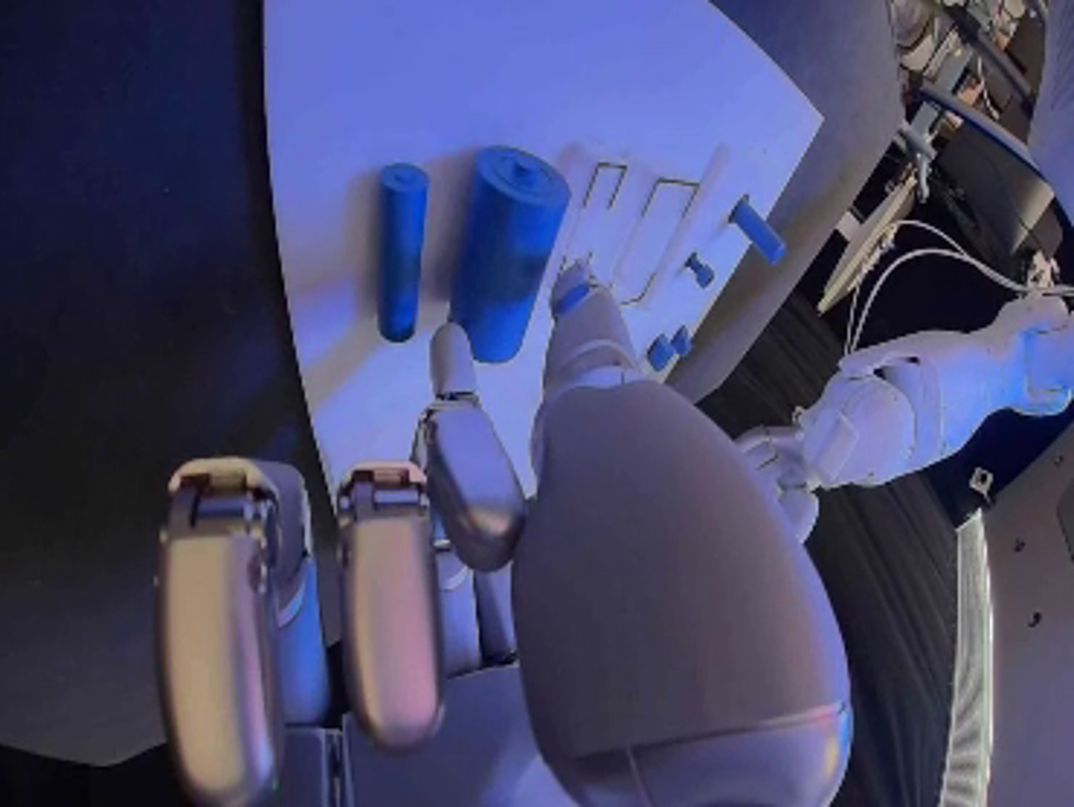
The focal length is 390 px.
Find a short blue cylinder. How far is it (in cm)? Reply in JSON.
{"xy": [521, 201], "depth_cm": 10.6}
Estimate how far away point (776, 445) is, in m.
0.36
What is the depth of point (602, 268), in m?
0.18
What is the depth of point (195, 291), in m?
0.09
